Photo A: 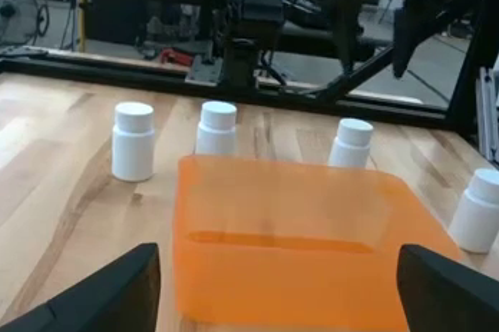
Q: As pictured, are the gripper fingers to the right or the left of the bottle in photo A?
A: left
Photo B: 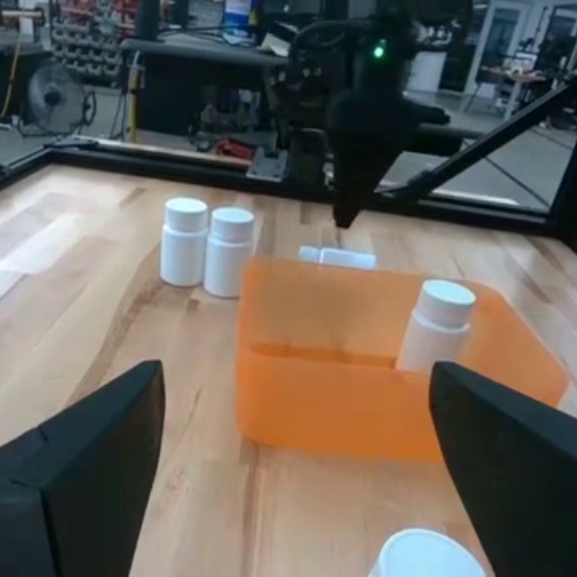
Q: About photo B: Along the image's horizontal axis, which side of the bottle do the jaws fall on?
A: left
